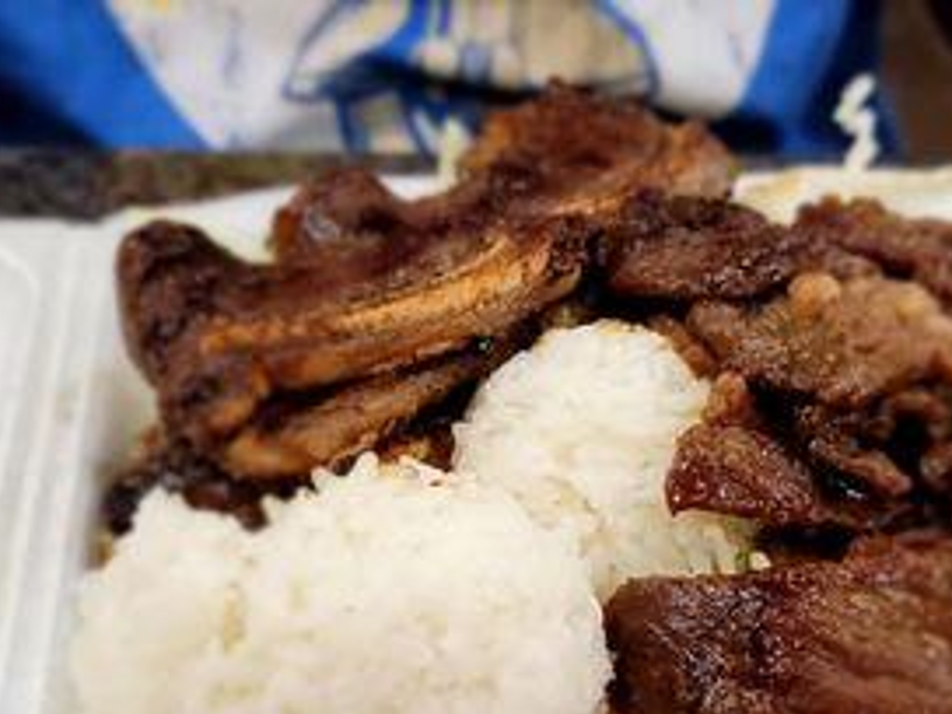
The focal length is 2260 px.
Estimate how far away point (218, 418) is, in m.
0.420
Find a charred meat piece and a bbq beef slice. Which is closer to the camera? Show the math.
Charred meat piece: at (320, 313), depth ≈ 43.8 cm
Bbq beef slice: at (880, 663), depth ≈ 39.1 cm
Comparison: 39.1 < 43.8
Answer: bbq beef slice
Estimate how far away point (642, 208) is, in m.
0.469
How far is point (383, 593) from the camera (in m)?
0.383
